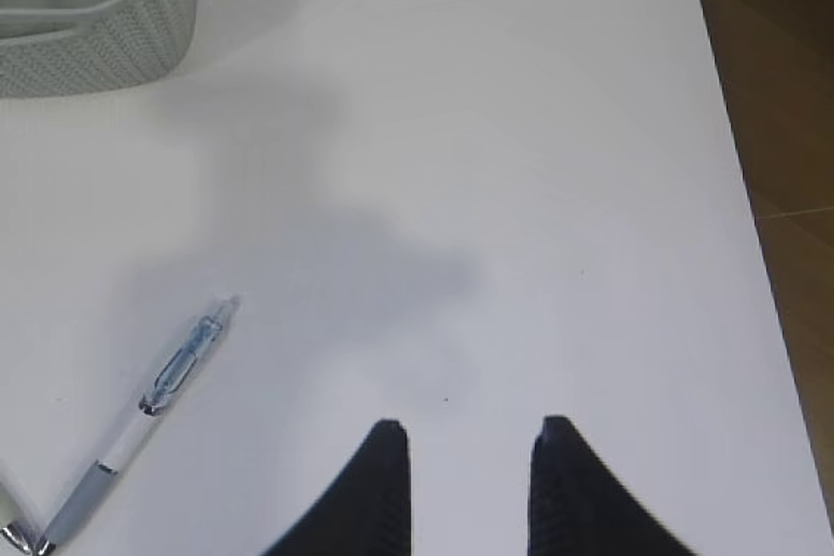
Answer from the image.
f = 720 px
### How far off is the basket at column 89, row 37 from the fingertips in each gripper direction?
6.4 in to the left / 1.6 in up / 9.6 in forward

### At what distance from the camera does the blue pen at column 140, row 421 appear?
approximately 13.8 in

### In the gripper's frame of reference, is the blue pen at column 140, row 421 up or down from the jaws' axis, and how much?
5.1 in down

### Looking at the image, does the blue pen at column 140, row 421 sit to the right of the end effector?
no

